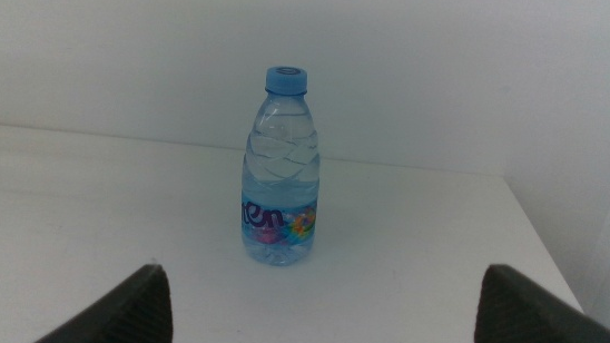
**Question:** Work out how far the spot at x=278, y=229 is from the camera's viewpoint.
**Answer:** 414 millimetres

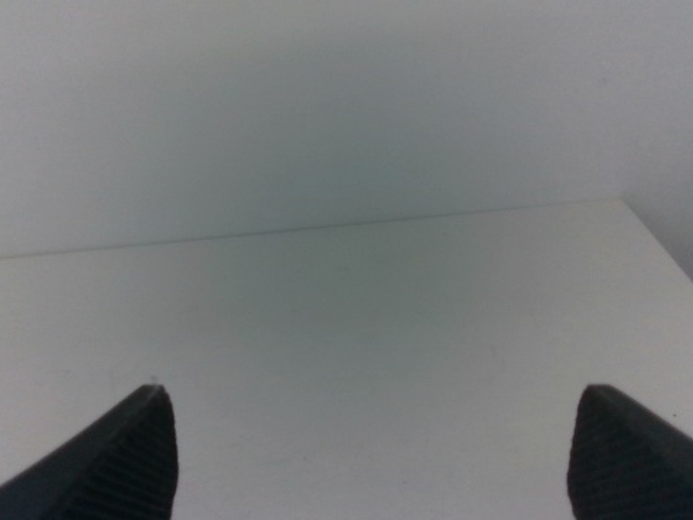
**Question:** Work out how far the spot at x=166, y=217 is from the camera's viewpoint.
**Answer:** 681 millimetres

